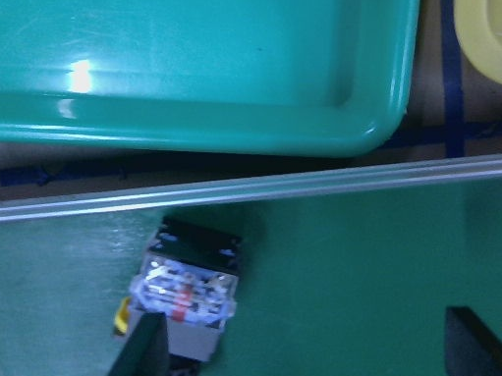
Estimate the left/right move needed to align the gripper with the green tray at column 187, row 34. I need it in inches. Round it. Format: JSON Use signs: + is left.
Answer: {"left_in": 2}
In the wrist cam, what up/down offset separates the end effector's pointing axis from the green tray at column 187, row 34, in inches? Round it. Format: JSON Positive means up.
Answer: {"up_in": 4}
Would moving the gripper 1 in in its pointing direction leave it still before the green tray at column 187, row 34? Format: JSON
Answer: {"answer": true}
